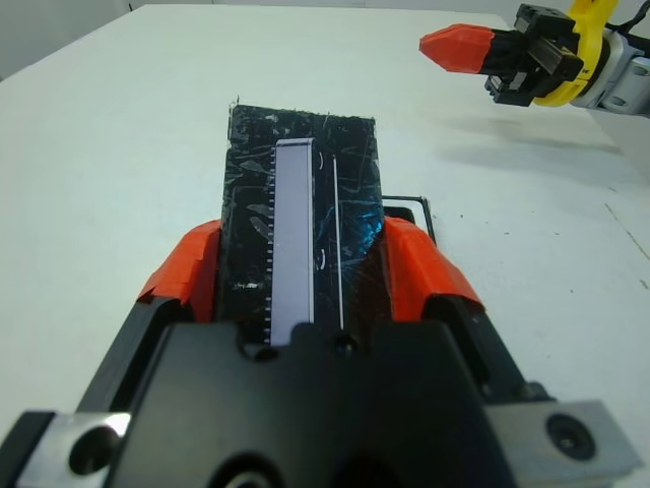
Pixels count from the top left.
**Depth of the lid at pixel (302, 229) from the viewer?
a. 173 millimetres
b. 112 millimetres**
b.

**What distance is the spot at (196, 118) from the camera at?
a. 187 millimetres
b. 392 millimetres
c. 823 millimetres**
b.

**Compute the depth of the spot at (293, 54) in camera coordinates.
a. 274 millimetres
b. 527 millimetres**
b.

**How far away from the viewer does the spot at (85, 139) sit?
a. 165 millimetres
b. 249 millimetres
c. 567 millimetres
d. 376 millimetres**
d.

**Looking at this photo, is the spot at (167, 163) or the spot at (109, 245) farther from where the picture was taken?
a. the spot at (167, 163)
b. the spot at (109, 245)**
a.

